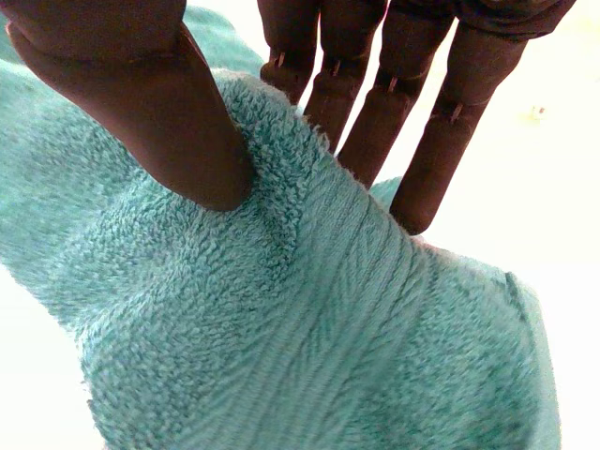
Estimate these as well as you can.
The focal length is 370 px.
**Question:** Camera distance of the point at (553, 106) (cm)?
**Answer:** 45.6 cm

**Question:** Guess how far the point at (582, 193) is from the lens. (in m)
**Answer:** 0.461 m

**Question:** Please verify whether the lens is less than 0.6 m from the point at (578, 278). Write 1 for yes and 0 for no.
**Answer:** 1

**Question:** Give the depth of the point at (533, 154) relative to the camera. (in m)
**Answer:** 0.486 m

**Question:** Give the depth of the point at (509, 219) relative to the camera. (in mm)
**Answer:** 410 mm

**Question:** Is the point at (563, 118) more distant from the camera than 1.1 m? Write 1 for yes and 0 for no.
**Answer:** 0

